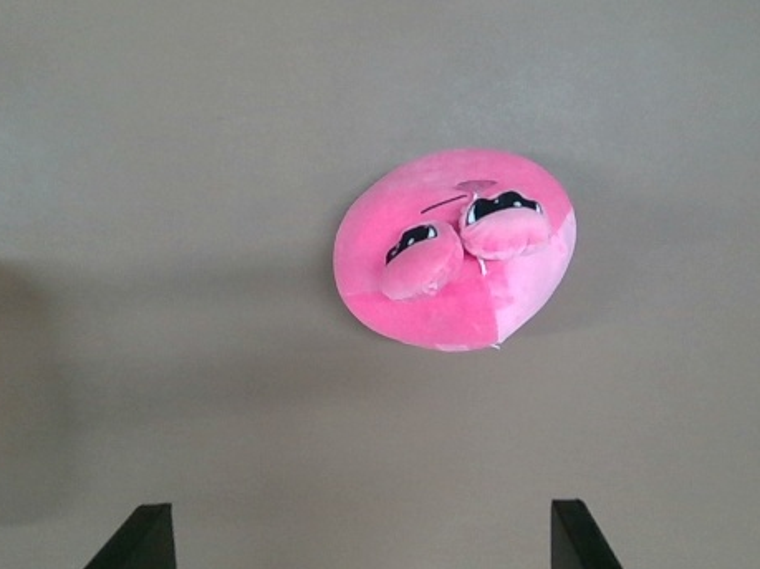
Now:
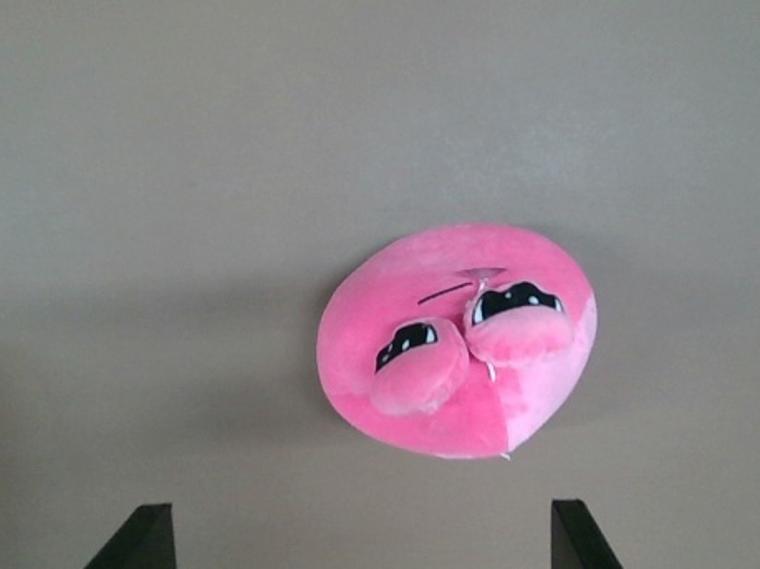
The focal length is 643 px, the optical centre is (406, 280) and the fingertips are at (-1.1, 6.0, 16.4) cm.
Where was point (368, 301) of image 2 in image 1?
[378, 213]
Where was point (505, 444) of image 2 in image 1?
[496, 334]
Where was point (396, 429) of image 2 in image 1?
[402, 321]
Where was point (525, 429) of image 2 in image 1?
[512, 320]
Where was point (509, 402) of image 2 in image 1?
[497, 294]
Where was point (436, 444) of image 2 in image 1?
[436, 334]
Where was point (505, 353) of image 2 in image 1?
[493, 245]
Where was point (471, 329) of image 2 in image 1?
[465, 229]
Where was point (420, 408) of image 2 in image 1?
[422, 290]
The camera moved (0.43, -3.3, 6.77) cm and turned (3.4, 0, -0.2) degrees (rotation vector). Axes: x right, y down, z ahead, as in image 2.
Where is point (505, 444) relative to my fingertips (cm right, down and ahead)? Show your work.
Match in image 1: (496, 334)
Lens distortion: small
Corrected for the turn = (496, 334) rotated by (-3.4, 0, 0.2) degrees = (496, 373)
Disparity in y = 373 - 444 = -71 px
Pixels from centre = 373 - 280 = 93 px
Depth = (focal length × move down - pixels from centre × move ahead) / disparity = (643 × (-3.3) - 93 × 6.77) / (-71) = (-2121.9 - 629.61) / (-71) = -2751.51 / (-71) = 38.8 cm
Right of the camera = (x - centre x) × depth / focal length = (505 - 406) × 38.8 / 643 = 6.0 cm
Down from the camera = (y - centre y) × depth / focal length = (444 - 280) × 38.8 / 643 = 9.9 cm
From the fingertips = (right, down, depth) - fingertips = (6.0, 9.9, 38.8) - (-1.1, 6.0, 16.4) = (7.1, 3.9, 22.4) cm
Between the fingers? no
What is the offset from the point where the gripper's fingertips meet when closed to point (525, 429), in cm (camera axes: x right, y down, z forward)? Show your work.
Match in image 1: (512, 320)
Lens distortion: small
Corrected for the turn = (512, 320) rotated by (-3.4, 0, 0.2) degrees = (512, 359)
Disparity in y = 359 - 429 = -70 px
Pixels from centre = 359 - 280 = 79 px
Depth = (focal length × move down - pixels from centre × move ahead) / disparity = (643 × (-3.3) - 79 × 6.77) / (-70) = (-2121.9 - 534.83) / (-70) = -2656.73 / (-70) = 38.0 cm
Right of the camera = (x - centre x) × depth / focal length = (525 - 406) × 38.0 / 643 = 7.0 cm
Down from the camera = (y - centre y) × depth / focal length = (429 - 280) × 38.0 / 643 = 8.8 cm
From the fingertips = (right, down, depth) - fingertips = (7.0, 8.8, 38.0) - (-1.1, 6.0, 16.4) = (8.1, 2.8, 21.6) cm
Between the fingers? no
